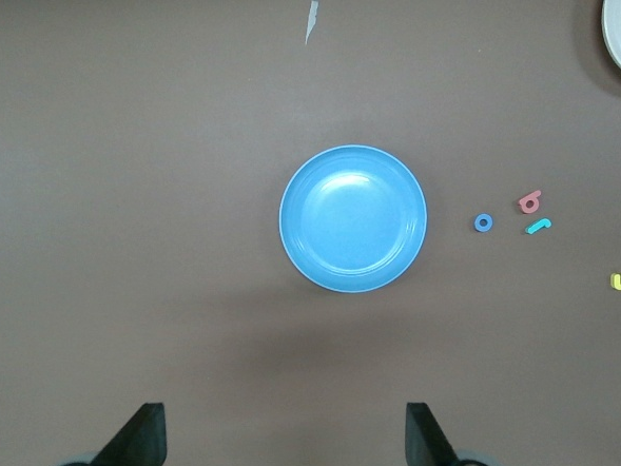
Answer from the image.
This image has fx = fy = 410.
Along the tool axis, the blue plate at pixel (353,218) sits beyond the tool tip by 0.410 m.
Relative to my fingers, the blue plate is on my right.
